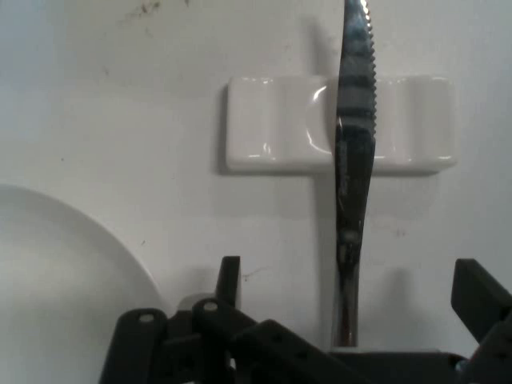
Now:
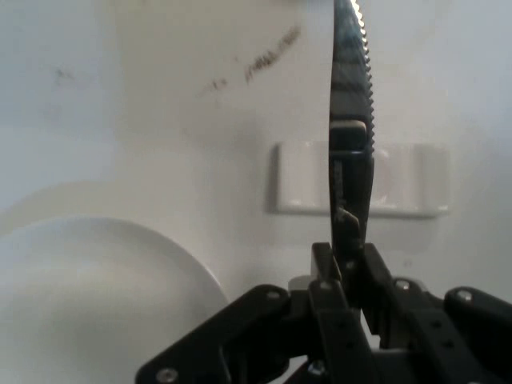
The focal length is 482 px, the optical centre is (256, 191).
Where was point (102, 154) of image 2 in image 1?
out of view
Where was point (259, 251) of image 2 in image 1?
[209, 224]
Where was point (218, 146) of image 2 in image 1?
[149, 89]
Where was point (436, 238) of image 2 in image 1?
[437, 199]
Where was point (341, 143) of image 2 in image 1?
moved
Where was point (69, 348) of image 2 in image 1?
out of view
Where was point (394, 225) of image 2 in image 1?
[381, 184]
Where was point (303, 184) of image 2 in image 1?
[261, 133]
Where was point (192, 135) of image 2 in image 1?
[115, 75]
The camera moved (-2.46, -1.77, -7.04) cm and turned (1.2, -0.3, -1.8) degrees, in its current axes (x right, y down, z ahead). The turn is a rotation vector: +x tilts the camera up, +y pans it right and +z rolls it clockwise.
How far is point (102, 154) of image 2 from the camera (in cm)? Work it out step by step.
Match in image 1: out of view, so can't triangulate
Depth ≈ 30.6 cm
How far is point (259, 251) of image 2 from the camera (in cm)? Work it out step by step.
Match in image 1: (209, 224)
Lens distortion: small
With the camera's turn undone = (209, 224) rotated by (-1.2, 0.3, 1.8) degrees = (210, 233)
Shift in x = 210 − 259 = -49 px
Pixels from centre = 210 − 256 = -46 px
Depth = (focal length × move right − pixels from centre × move ahead) ÷ shift = (482 × (-2.46) − (-46) × (-7.04)) ÷ (-49) = (-1185.72 − 323.84) ÷ (-49) = -1509.56 ÷ (-49) = 30.8 cm
